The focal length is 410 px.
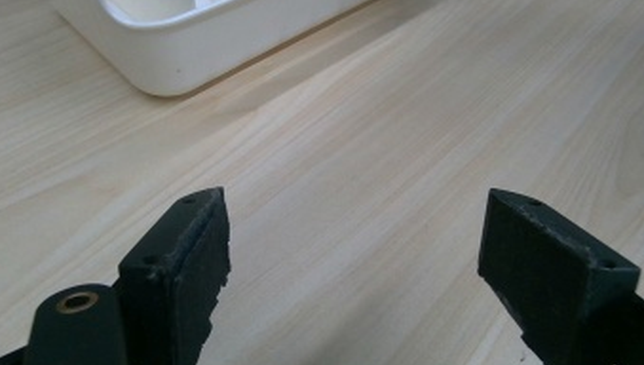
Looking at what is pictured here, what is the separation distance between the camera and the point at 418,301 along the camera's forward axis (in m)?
0.167

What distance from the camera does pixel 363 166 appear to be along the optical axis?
0.206 m

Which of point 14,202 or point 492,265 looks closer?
point 492,265

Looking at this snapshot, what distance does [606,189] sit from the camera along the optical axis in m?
0.210

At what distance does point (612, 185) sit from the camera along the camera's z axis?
21.2 centimetres

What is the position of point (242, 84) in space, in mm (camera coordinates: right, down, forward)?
(-45, -55, 233)

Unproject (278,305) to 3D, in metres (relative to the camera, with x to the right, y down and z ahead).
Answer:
(-0.017, 0.048, 0.161)

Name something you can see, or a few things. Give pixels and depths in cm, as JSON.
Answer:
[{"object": "tray", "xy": [202, 38], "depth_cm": 19.5}]

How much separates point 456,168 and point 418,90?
2.30 inches

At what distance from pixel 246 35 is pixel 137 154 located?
3.25 inches

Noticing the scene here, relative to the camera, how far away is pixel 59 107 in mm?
211

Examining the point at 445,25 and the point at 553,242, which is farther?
the point at 445,25

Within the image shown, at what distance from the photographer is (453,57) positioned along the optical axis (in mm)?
264

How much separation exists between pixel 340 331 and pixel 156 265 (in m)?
0.106

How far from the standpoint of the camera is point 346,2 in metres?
0.264

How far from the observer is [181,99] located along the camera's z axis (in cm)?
22.2

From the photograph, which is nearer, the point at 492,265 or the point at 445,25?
the point at 492,265
